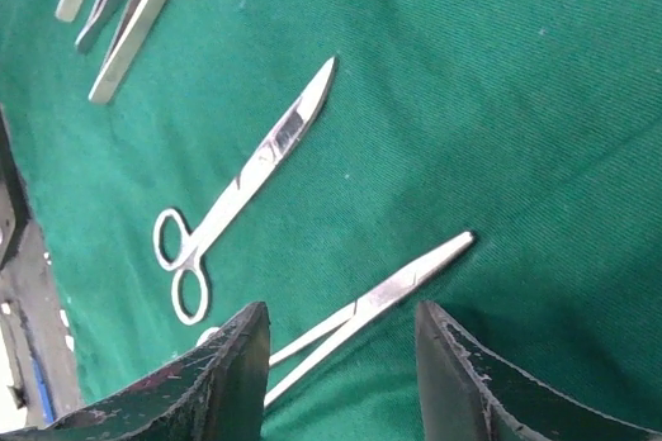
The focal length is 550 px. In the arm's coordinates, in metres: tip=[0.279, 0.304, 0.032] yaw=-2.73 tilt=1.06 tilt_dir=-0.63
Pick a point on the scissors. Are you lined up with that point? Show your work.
Scissors: pixel (273, 151)
Going straight down, the gripper lands at: (377, 308)
Error right in the picture ≈ -0.047 m
Error up in the picture ≈ 0.050 m
Picture right, in the arm's axes = (cos(yaw), sin(yaw)) = (cos(-2.73), sin(-2.73)) = (-0.916, -0.400)
Picture up, in the arm's axes = (-sin(yaw), cos(yaw)) = (0.400, -0.916)
Move = error right × picture right + error up × picture up = -0.047 × (-0.916, -0.400) + 0.050 × (0.400, -0.916) = (0.063, -0.027) m
Target = tip + move = (0.279, 0.304) + (0.063, -0.027) = (0.342, 0.277) m
Distance to move = √(0.063² + (-0.027)²) = 0.069 m
Lined up (within 0.02 m)? 0.069 ≥ 0.02, so no
